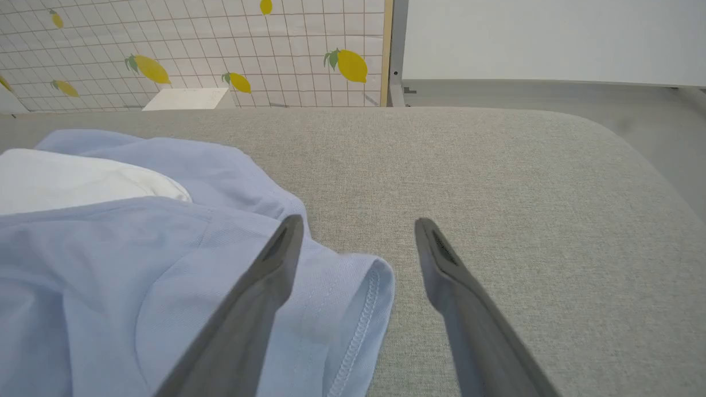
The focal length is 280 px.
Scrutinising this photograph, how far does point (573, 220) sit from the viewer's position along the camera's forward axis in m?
0.232

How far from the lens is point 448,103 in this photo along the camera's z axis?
0.967 m

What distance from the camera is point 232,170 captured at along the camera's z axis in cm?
24.7

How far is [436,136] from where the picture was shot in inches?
12.28

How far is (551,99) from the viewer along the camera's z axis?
95.3 centimetres

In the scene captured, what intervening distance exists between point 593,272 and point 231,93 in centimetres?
91.8

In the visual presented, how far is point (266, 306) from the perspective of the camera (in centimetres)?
7.3

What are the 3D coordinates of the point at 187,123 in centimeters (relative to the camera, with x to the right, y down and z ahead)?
(-20.0, -9.1, 33.8)

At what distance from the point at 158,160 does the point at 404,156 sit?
22.9 centimetres

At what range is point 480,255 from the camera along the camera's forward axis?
0.680 ft

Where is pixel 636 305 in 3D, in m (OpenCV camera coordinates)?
(0.192, 0.072, 0.186)

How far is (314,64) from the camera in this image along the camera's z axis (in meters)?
0.772

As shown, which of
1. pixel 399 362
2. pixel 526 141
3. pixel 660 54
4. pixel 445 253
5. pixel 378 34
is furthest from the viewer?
pixel 660 54

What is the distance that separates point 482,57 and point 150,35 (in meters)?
0.969

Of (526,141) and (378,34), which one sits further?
(378,34)

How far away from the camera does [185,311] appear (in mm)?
155

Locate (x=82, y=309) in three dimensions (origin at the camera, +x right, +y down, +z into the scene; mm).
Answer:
(-157, 65, 157)

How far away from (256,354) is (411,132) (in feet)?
0.947

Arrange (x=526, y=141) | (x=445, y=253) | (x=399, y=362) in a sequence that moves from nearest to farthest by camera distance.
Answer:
(x=445, y=253)
(x=399, y=362)
(x=526, y=141)

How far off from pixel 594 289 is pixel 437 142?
0.180 meters

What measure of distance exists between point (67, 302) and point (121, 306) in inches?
1.39

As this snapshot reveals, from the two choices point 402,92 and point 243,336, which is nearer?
point 243,336

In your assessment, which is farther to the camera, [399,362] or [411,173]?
[411,173]
